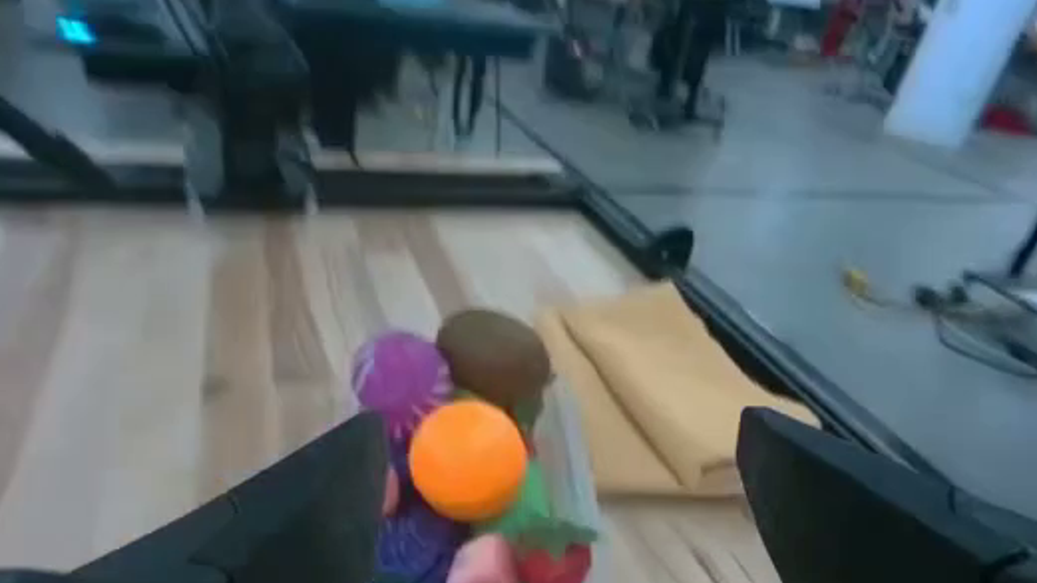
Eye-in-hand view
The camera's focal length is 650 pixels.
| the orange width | 2.0 inches |
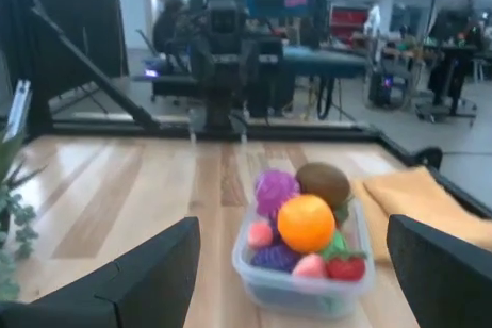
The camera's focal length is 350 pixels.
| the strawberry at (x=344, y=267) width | 0.9 inches |
